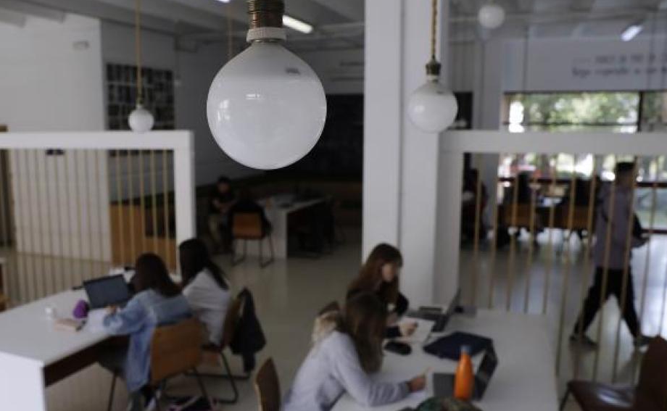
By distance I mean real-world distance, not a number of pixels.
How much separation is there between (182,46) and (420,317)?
8.08 metres

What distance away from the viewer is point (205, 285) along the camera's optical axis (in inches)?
163

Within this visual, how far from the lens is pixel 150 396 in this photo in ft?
12.9

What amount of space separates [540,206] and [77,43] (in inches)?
291

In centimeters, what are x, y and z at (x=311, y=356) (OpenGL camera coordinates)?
(-11, -75, -295)

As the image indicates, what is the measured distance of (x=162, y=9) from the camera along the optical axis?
836 cm

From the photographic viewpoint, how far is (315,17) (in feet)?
31.1

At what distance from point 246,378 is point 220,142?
3810 millimetres

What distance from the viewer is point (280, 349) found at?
17.3 ft

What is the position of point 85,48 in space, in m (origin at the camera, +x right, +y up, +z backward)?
(-3.59, 2.27, -8.41)

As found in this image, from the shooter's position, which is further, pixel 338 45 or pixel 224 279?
pixel 338 45

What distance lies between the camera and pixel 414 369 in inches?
122

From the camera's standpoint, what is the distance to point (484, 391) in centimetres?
280

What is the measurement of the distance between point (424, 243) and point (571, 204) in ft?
3.59

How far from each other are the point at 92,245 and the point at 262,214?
2623mm

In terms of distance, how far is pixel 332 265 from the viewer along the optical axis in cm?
834

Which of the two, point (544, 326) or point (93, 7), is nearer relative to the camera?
point (544, 326)

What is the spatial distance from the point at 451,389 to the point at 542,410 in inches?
15.3

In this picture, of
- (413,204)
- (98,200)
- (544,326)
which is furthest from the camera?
(98,200)

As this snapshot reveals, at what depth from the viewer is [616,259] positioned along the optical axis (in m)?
5.21

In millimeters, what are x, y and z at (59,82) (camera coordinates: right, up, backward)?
(-4071, 1835, -8593)

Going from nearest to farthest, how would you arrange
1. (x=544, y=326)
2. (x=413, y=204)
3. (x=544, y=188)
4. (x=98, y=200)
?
(x=544, y=326) < (x=413, y=204) < (x=98, y=200) < (x=544, y=188)

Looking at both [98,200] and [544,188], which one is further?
[544,188]
